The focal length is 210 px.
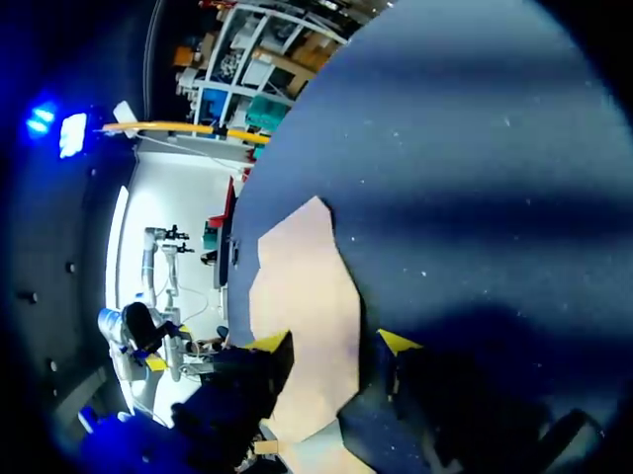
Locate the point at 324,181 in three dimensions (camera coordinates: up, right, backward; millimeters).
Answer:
(64, -5, -175)

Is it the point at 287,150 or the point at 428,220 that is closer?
the point at 428,220

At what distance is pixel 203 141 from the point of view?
2.586 m

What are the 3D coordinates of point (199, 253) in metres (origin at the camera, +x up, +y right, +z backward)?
(0.004, -1.972, -2.657)

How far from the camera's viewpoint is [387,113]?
0.116m

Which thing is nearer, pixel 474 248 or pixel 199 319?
pixel 474 248

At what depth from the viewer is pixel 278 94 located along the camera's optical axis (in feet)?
6.709

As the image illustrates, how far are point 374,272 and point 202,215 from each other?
3360mm

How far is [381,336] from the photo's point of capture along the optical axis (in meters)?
0.102

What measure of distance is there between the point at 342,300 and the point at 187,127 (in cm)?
106.9

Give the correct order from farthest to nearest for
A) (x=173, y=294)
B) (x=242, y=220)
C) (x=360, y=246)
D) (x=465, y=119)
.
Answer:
(x=173, y=294) → (x=242, y=220) → (x=360, y=246) → (x=465, y=119)

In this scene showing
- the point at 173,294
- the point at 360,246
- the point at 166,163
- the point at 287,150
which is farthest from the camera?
the point at 166,163

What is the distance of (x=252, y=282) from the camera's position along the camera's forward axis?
361 mm

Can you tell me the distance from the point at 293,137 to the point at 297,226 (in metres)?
0.152

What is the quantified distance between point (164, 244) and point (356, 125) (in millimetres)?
2303

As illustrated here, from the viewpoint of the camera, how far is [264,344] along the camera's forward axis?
93mm

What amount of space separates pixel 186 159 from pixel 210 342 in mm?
2814

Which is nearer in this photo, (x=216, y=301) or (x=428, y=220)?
(x=428, y=220)

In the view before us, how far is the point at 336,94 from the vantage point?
0.571 feet

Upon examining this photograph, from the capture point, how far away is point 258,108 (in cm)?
190.8

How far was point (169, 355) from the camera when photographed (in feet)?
3.546

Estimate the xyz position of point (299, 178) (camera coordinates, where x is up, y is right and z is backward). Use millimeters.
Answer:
(86, -36, -225)

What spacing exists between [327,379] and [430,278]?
116mm
